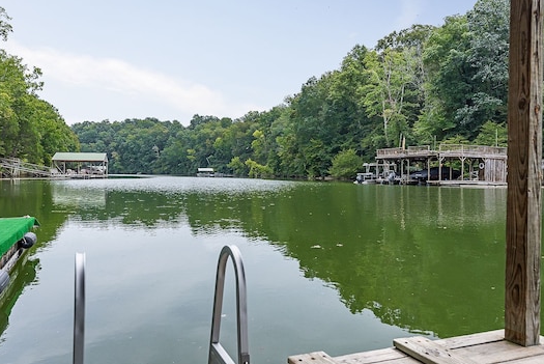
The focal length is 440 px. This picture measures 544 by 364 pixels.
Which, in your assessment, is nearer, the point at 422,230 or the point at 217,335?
the point at 217,335

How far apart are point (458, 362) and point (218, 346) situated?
42.6 inches

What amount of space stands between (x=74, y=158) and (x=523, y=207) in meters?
48.2

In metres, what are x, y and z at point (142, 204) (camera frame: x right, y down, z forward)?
(-4.73, 0.83, 16.07)

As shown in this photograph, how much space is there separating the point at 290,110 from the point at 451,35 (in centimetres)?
2601

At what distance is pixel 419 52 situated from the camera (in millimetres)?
41888

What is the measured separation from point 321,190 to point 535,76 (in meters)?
24.2

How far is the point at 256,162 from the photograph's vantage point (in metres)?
69.2

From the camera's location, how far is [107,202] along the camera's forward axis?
16.6 meters

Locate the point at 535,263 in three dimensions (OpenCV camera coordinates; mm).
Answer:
(1304, 406, 2252)

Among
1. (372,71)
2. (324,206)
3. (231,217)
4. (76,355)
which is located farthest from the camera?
(372,71)

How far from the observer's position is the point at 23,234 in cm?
693

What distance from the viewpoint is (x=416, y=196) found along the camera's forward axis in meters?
20.4

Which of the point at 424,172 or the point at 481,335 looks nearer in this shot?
the point at 481,335

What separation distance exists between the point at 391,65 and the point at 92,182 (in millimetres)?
29325

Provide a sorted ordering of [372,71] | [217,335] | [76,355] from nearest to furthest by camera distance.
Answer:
[76,355], [217,335], [372,71]

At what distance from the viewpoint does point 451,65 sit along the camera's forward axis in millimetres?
34542

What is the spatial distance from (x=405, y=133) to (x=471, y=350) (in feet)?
130

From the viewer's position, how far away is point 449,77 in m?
35.3

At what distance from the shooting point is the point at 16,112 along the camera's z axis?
39.0 metres

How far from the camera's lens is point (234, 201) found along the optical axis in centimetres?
1786

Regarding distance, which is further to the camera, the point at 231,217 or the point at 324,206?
the point at 324,206

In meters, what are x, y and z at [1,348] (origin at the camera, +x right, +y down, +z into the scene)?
(-2.19, 1.35, 3.52)
